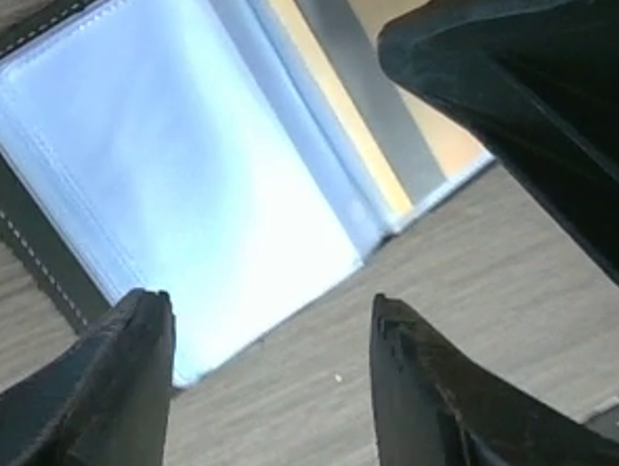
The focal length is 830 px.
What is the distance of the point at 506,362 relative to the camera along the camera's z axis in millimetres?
273

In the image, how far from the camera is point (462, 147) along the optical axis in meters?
0.24

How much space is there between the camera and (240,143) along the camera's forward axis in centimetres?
21.2

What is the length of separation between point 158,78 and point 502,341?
142 millimetres

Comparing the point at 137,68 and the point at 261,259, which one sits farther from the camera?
the point at 261,259

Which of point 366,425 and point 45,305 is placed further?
point 366,425

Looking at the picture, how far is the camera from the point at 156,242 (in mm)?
210

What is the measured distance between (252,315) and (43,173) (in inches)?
2.67

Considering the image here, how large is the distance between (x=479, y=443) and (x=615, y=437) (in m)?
0.24

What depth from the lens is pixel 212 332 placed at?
222 millimetres

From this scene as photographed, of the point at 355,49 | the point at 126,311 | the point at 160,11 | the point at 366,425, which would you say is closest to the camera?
the point at 126,311

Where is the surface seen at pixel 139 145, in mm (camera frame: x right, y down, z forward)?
(-42, -21, 202)

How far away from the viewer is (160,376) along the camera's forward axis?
126mm

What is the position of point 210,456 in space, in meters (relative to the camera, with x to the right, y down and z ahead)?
(-0.029, 0.065, 0.240)

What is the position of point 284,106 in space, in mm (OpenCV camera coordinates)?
(-7, -33, 213)

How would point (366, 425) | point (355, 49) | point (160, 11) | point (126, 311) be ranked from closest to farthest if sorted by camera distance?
point (126, 311) < point (160, 11) < point (355, 49) < point (366, 425)

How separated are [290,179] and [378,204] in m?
0.03

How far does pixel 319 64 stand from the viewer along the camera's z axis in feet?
0.70

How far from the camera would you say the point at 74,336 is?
21.5 centimetres

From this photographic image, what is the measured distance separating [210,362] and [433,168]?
3.23 inches

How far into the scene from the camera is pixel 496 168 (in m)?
0.25

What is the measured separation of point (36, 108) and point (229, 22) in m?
0.05

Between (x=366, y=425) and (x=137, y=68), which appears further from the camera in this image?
(x=366, y=425)
